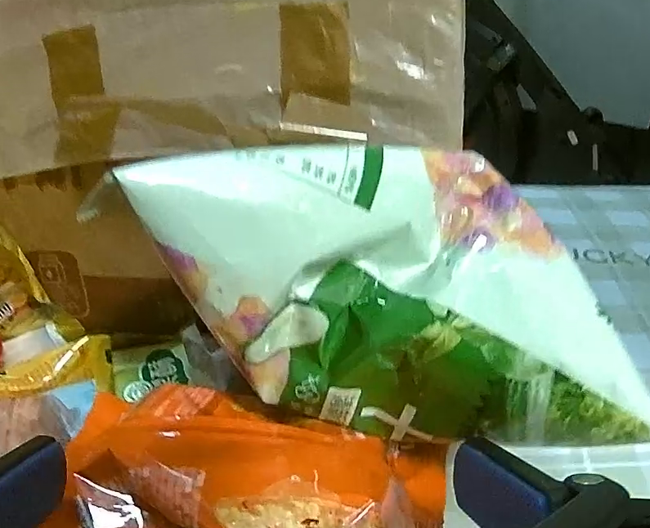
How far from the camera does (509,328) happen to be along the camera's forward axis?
0.476 ft

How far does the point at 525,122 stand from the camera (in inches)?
50.64

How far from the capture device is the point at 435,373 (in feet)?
0.50

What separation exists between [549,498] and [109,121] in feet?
0.79

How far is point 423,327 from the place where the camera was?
0.15 m

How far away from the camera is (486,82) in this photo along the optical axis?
4.144ft

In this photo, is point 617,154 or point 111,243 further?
point 617,154

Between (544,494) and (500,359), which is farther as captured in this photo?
(500,359)

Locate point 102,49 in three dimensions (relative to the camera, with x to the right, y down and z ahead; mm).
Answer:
(-96, -97, 246)

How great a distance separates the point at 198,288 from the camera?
0.15m

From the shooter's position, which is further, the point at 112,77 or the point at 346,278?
the point at 112,77

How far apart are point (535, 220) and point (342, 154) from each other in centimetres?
5.6

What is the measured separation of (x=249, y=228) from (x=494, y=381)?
0.07 metres

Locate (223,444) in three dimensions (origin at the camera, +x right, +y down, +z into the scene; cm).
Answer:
(-2.5, 4.5, 14.6)

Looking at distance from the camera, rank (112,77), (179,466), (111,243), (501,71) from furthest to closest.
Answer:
1. (501,71)
2. (111,243)
3. (112,77)
4. (179,466)

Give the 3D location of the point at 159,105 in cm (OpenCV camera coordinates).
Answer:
(-7.1, -7.0, 25.5)

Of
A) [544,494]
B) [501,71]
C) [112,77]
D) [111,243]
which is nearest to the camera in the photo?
[544,494]

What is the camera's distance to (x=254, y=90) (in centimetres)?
24.7

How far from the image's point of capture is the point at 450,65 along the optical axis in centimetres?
23.6

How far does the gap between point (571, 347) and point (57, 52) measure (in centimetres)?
24.2

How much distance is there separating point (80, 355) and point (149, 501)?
12.8cm

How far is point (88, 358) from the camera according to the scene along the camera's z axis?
247 mm

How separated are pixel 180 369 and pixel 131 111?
0.385 feet
